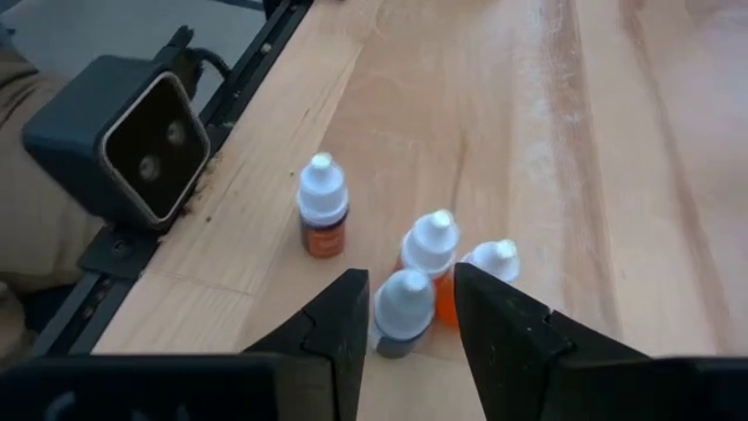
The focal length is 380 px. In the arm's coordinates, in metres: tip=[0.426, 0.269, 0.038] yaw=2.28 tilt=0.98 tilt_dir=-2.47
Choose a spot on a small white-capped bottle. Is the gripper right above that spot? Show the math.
Small white-capped bottle: at (427, 256)
Spot straight below the gripper: (412, 277)
Gap right in the image: about 0.006 m
Gap up in the image: about 0.008 m
Image right, in the arm's axes = (cos(yaw), sin(yaw)) = (cos(2.28), sin(2.28)) = (-0.651, 0.759)
Image up, in the arm's axes = (-sin(yaw), cos(yaw)) = (-0.759, -0.651)
Move = gap right * image right + gap up * image up = 0.006 * (-0.651, 0.759) + 0.008 * (-0.759, -0.651) = (-0.010, -0.001) m
Target = tip + move = (0.426, 0.269) + (-0.010, -0.001) = (0.416, 0.268) m
Length of the move = sqrt((-0.010)^2 + (-0.001)^2) = 0.010 m
Lined up (within 0.02 m)? 0.010 < 0.02, so yes
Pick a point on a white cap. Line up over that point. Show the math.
White cap: at (323, 191)
Spot straight below the gripper: (412, 277)
Gap right in the image: about -0.027 m
Gap up in the image: about 0.027 m
Image right, in the arm's axes = (cos(yaw), sin(yaw)) = (cos(2.28), sin(2.28)) = (-0.651, 0.759)
Image up, in the arm's axes = (-sin(yaw), cos(yaw)) = (-0.759, -0.651)
Move = gap right * image right + gap up * image up = -0.027 * (-0.651, 0.759) + 0.027 * (-0.759, -0.651) = (-0.003, -0.038) m
Target = tip + move = (0.426, 0.269) + (-0.003, -0.038) = (0.423, 0.231) m
Length of the move = sqrt((-0.003)^2 + (-0.038)^2) = 0.038 m
Lined up before the move (within 0.02 m)? 0.038 >= 0.02, so no
